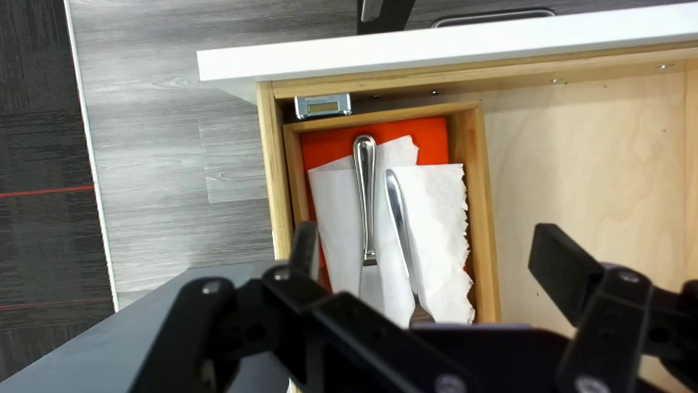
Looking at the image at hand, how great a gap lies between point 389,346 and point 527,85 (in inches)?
13.12

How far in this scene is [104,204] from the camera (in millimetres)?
1102

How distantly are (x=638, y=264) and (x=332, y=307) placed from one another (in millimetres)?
401

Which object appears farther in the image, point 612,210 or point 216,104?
point 216,104

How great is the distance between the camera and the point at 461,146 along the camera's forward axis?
0.340 metres

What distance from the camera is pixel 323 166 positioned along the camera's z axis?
0.353m

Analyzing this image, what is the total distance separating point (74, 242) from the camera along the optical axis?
3.663 ft

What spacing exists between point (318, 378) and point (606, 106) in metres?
0.379

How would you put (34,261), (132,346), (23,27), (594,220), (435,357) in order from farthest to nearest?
(34,261) > (23,27) > (132,346) > (594,220) > (435,357)

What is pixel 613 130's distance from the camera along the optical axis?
367 millimetres

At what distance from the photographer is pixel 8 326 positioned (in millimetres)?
1148

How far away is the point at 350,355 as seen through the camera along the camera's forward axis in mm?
83

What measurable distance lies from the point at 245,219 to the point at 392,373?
1069 mm

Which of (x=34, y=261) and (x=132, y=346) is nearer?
(x=132, y=346)

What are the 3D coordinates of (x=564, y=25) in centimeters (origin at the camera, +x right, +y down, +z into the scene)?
(13.5, -10.9, 25.5)

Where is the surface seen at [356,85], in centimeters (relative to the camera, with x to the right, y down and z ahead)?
(0.4, -7.9, 28.5)

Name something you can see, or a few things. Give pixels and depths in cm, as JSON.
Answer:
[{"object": "small wooden box", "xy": [483, 218], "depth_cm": 32.8}, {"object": "slim silver metal fork", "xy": [403, 231], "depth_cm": 35.4}, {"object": "shallow light-wood drawer", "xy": [589, 180], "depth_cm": 37.2}]

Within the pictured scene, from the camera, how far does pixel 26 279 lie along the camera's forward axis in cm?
113.1
